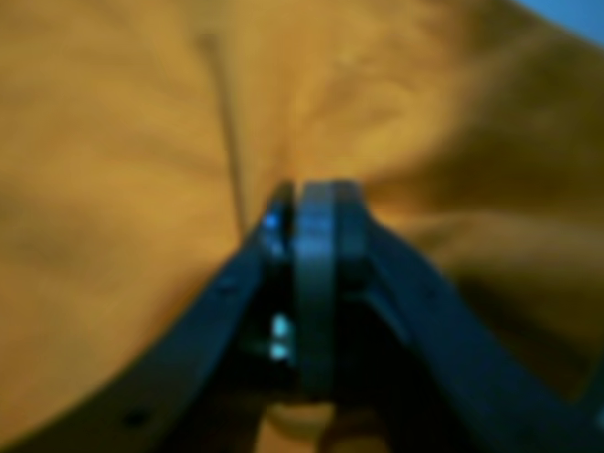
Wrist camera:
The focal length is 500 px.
is the surface at (x=399, y=340) nearer to camera compared to the surface at (x=288, y=79)
Return JSON.

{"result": true}

In the actual world, the surface at (x=566, y=190) is how far from the surface at (x=288, y=79)? (in cm) A rough figure will do. Return JSON.

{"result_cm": 7}

Depth estimate for the surface at (x=566, y=190), please. (in cm) A rough figure will do. Return JSON.

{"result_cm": 11}

Depth reading at the surface at (x=407, y=172)? (in cm) A rough figure will do. Return JSON.

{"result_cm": 11}

How far into the scene is the surface at (x=98, y=109), counting from the camera? (in cm) A rough figure will do. Return JSON.

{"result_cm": 14}

What's the distance from my viewpoint to the surface at (x=66, y=119)? (in cm) A rough figure will do. Return JSON.

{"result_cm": 15}

